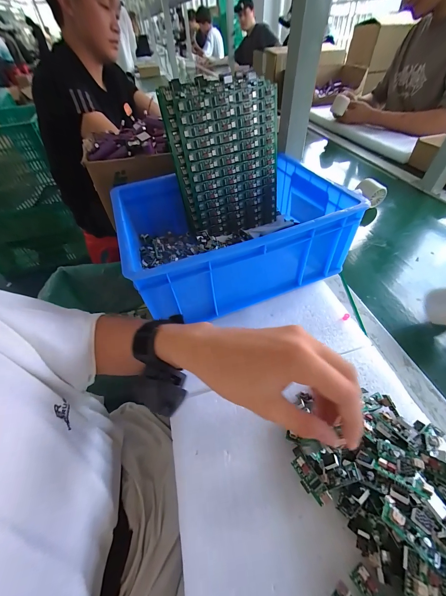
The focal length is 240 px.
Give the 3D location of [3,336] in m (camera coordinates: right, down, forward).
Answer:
(-0.181, 0.031, 0.200)

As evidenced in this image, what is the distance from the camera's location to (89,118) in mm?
765

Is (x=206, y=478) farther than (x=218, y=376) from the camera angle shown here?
Yes

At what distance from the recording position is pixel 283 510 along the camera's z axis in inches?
8.79

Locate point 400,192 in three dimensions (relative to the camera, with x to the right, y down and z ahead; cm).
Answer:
(58.7, -34.9, 77.0)

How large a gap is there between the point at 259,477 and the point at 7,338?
0.264 metres

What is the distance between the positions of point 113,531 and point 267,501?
19.1 centimetres

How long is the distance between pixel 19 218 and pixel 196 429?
5.773 feet

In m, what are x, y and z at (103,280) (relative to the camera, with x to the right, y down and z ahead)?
(-0.551, -0.082, 1.108)

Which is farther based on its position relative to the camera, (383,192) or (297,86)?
(383,192)

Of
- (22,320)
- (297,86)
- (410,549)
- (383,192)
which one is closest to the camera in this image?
(410,549)

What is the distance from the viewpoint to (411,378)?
31.7 centimetres

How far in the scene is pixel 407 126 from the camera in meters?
0.881

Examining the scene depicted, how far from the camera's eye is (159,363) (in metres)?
0.242

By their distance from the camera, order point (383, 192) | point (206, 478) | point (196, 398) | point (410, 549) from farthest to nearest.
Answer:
point (383, 192) → point (196, 398) → point (206, 478) → point (410, 549)

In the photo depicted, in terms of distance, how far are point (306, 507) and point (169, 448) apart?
0.235m

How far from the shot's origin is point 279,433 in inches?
10.02

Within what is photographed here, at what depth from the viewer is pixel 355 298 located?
0.416m

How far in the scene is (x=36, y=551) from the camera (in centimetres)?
17.1

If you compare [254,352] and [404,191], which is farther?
[404,191]

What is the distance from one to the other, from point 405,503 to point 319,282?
0.281 m

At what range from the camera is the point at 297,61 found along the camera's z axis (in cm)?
36.0

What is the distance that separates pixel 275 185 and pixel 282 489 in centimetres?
45.6
